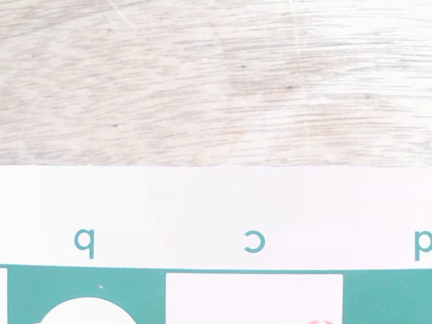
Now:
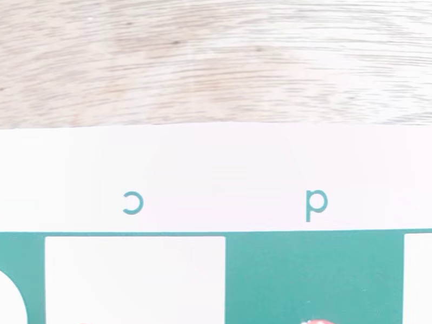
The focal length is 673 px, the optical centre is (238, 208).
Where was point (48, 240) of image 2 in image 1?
[169, 277]
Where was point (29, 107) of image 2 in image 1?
[145, 145]
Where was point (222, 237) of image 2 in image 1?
[340, 275]
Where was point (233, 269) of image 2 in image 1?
[347, 304]
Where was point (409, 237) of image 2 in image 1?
out of view
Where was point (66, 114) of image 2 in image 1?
[184, 153]
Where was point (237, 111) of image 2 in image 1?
[349, 155]
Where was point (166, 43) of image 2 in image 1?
[281, 87]
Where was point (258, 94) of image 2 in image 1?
[369, 140]
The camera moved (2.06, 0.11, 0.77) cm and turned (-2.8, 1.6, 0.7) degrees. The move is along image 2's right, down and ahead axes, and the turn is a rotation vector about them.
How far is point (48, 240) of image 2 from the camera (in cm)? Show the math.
Match in image 1: (169, 277)
Lens distortion: too large to triangulate
Depth by eye ≈ 13.6 cm
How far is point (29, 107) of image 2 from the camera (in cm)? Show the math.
Match in image 1: (145, 145)
Lens distortion: too large to triangulate
Depth by eye ≈ 13.9 cm
